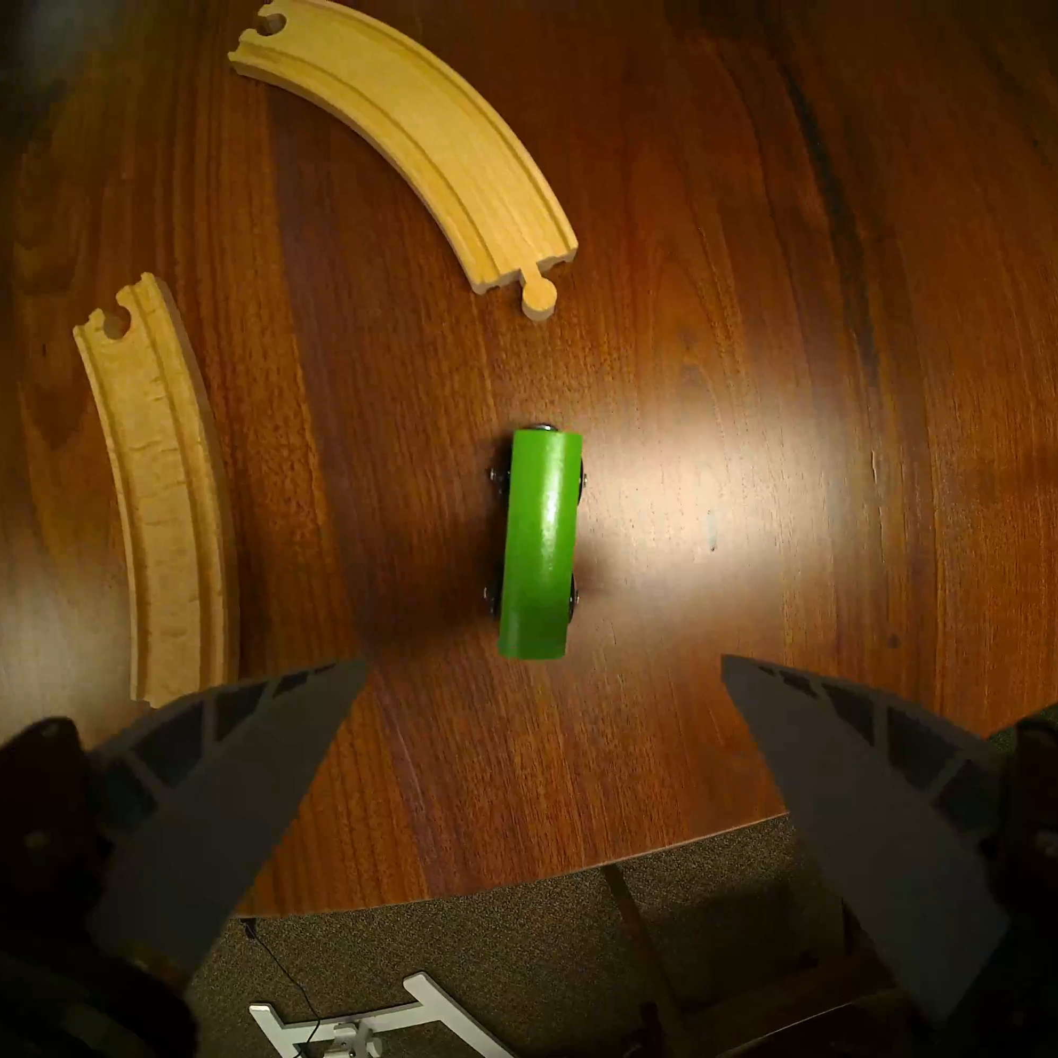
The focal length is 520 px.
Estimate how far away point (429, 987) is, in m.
1.03
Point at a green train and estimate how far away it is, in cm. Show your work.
Location: (539, 543)
Opposite edges: (532, 659), (539, 425)
Apparent size = sqrt((539 - 532)^2 + (659 - 425)^2) = 234 px
Physical size: about 7.4 cm
Depth = focal length * physical size / apparent size = 520 * 7.4 / 234 = 16.4 cm
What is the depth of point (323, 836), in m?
0.20
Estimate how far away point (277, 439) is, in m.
0.18
